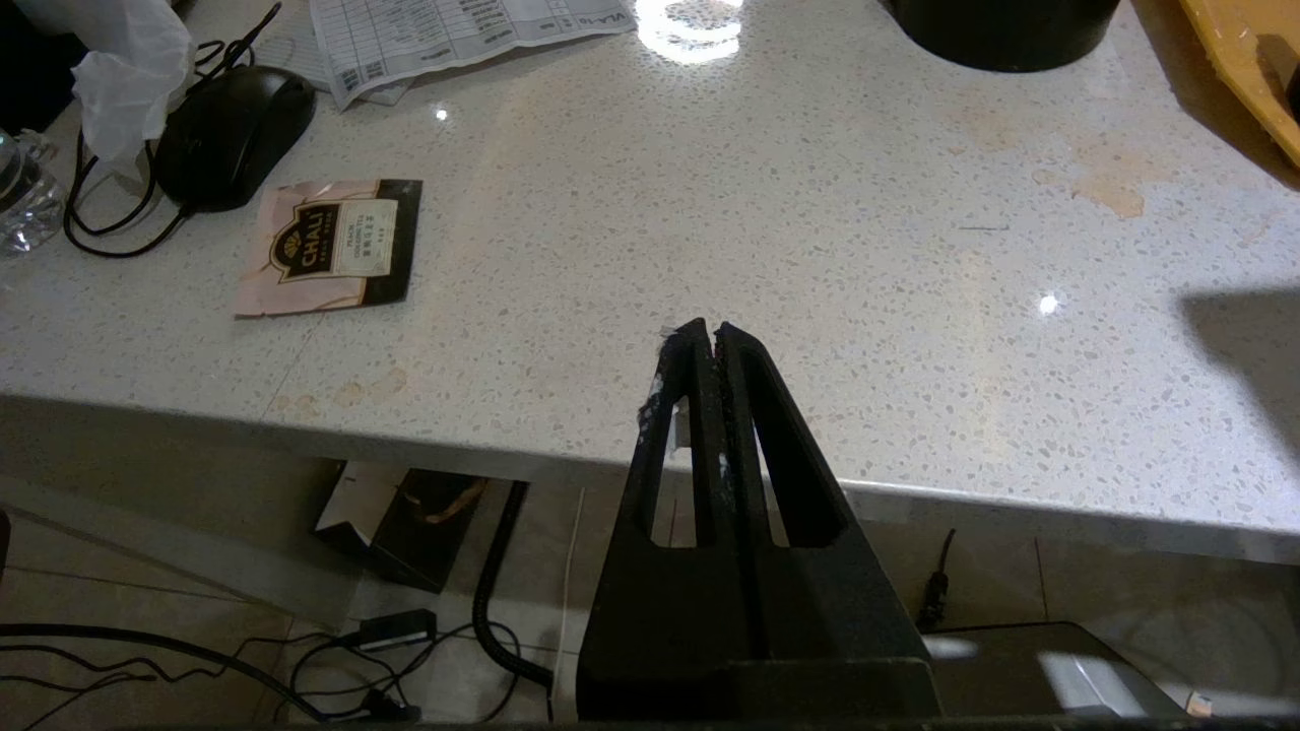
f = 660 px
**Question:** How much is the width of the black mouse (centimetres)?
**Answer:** 7.2

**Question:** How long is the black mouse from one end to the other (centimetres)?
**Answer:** 11.0

